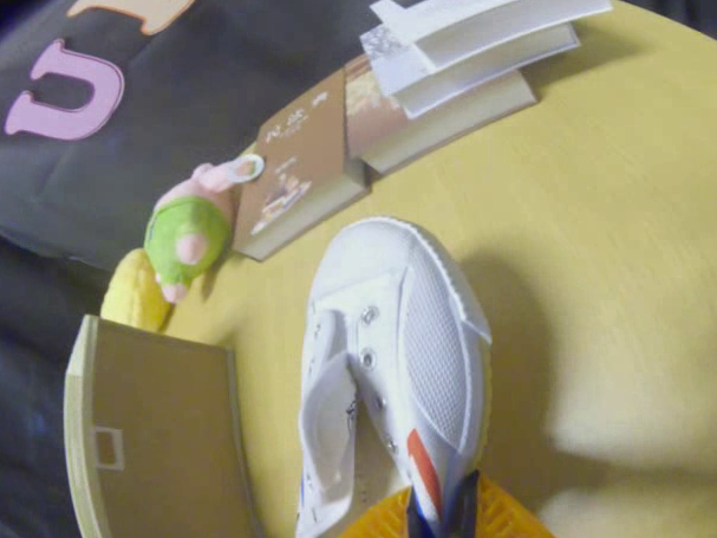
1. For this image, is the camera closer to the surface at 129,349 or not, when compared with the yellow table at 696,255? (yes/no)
No
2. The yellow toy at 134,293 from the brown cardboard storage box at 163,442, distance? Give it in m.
0.370 m
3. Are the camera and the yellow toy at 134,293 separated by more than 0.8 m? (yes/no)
No
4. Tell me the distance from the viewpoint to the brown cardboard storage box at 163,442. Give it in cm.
29.3 cm
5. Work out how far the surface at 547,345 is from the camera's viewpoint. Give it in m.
0.197 m
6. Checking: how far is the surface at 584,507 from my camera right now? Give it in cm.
14.2 cm
